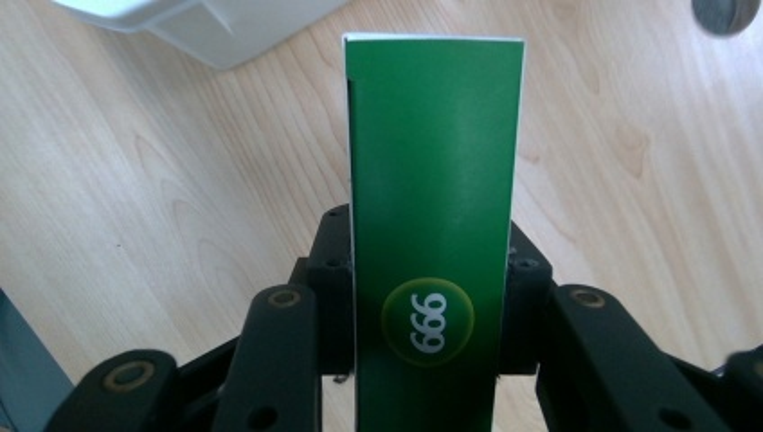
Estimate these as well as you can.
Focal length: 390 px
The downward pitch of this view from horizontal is 81 degrees.
